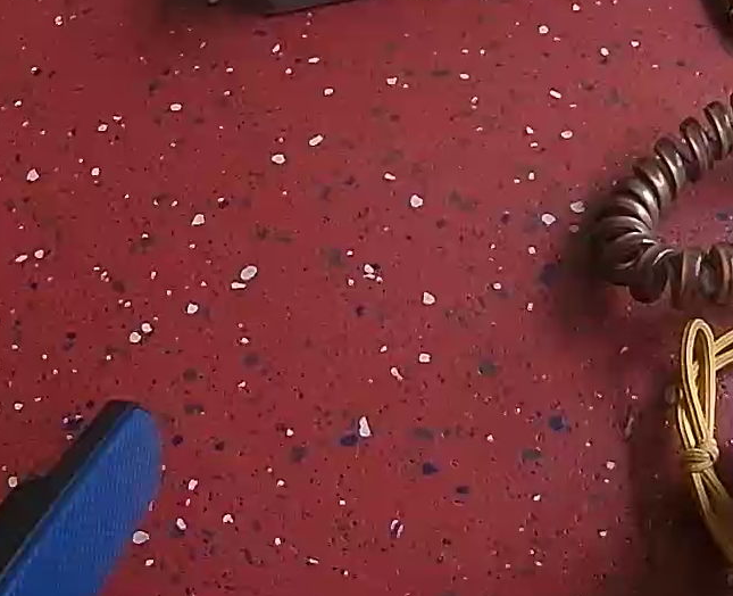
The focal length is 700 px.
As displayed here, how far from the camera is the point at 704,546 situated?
0.11 m

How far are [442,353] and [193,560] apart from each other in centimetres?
6.1

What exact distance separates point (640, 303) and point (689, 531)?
0.04m

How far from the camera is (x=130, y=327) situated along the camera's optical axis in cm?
14.3

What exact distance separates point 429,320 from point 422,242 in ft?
0.06

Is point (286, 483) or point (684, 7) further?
point (684, 7)

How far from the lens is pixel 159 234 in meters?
0.15

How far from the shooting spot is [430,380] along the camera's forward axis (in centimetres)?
12.8

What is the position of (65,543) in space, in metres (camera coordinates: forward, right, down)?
(0.087, -0.042, 0.035)

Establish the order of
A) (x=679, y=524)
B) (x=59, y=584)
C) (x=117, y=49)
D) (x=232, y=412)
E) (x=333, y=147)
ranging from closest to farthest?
(x=59, y=584) < (x=679, y=524) < (x=232, y=412) < (x=333, y=147) < (x=117, y=49)

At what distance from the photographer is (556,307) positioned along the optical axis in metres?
0.13

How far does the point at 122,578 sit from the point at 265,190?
8.7 centimetres

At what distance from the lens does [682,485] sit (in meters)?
0.11

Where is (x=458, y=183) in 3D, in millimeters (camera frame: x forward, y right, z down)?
(144, 19, -24)

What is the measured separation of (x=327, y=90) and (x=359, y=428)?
0.262 ft

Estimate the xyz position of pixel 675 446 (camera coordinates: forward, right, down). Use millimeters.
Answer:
(114, 54, 28)

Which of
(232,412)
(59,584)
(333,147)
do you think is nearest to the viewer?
(59,584)

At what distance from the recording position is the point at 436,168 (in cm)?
14.6

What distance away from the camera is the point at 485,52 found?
158 millimetres

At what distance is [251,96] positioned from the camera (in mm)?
164

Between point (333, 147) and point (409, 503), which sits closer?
point (409, 503)

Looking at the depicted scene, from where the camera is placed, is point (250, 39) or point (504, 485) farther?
point (250, 39)

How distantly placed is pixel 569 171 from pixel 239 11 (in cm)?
10.0
